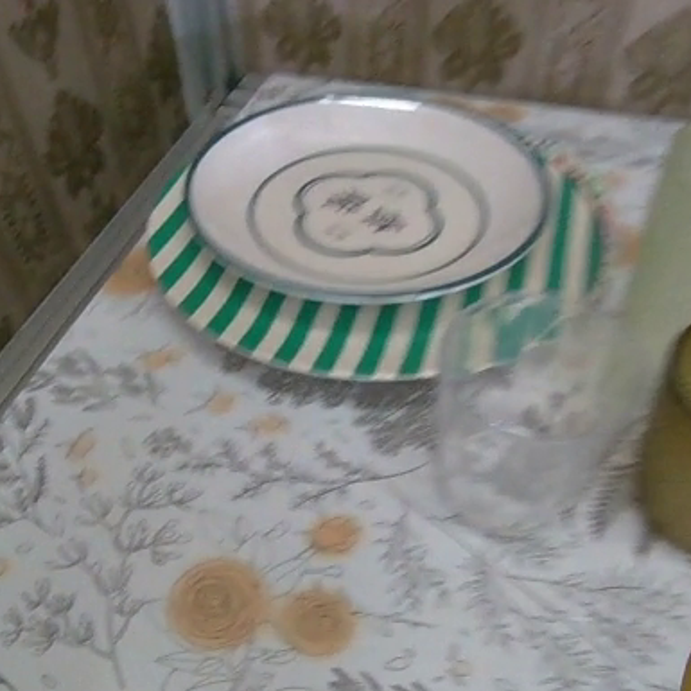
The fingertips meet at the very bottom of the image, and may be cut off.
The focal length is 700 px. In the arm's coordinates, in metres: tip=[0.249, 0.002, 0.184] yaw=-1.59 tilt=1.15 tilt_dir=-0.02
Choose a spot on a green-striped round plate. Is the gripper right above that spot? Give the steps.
Green-striped round plate: pixel (270, 325)
Spot straight below the gripper: below the image
Offset right in the image ≈ -0.023 m
Offset up in the image ≈ 0.230 m
Image right, in the arm's axes = (cos(yaw), sin(yaw)) = (cos(-1.59), sin(-1.59)) = (-0.019, -1.000)
Image up, in the arm's axes = (-sin(yaw), cos(yaw)) = (1.000, -0.019)
Move = offset right * image right + offset up * image up = -0.023 * (-0.019, -1.000) + 0.230 * (1.000, -0.019) = (0.230, 0.019) m
New position = tip + move = (0.249, 0.002) + (0.230, 0.019) = (0.479, 0.021) m
Length of the move = sqrt(0.230^2 + 0.019^2) = 0.231 m
Lined up (within 0.02 m)? 0.231 >= 0.02, so no
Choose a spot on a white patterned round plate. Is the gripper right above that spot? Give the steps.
White patterned round plate: pixel (368, 191)
Spot straight below the gripper: below the image
Offset right in the image ≈ 0.032 m
Offset up in the image ≈ 0.337 m
Image right, in the arm's axes = (cos(yaw), sin(yaw)) = (cos(-1.59), sin(-1.59)) = (-0.019, -1.000)
Image up, in the arm's axes = (-sin(yaw), cos(yaw)) = (1.000, -0.019)
Move = offset right * image right + offset up * image up = 0.032 * (-0.019, -1.000) + 0.337 * (1.000, -0.019) = (0.336, -0.038) m
New position = tip + move = (0.249, 0.002) + (0.336, -0.038) = (0.585, -0.036) m
Length of the move = sqrt(0.336^2 + (-0.038)^2) = 0.338 m
Lined up (within 0.02 m)? 0.338 >= 0.02, so no
